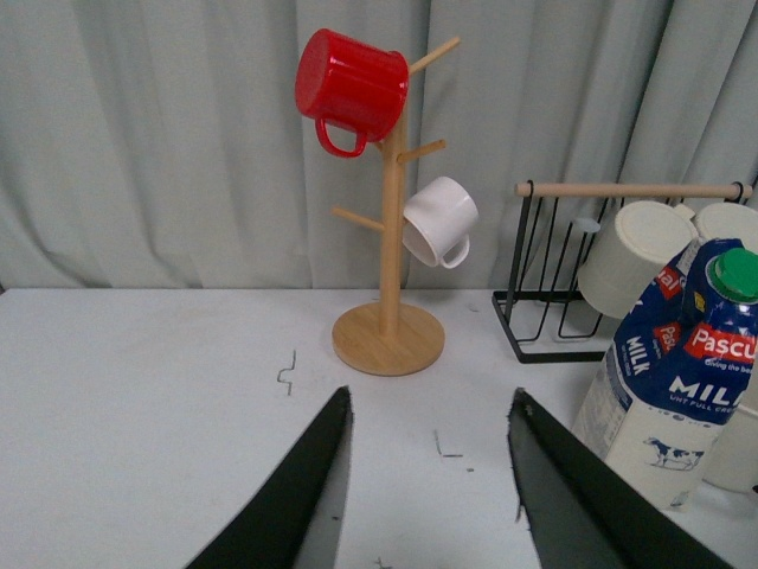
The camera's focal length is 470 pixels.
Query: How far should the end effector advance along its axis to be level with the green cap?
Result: about 158 mm
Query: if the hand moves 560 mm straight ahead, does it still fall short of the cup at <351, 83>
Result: no
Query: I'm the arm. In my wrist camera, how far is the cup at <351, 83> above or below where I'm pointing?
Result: up: 27 mm
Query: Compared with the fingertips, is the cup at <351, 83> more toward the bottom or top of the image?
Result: top
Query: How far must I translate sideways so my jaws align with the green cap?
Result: right: 192 mm
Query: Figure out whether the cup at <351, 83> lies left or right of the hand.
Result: left
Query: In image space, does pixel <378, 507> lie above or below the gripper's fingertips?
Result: below
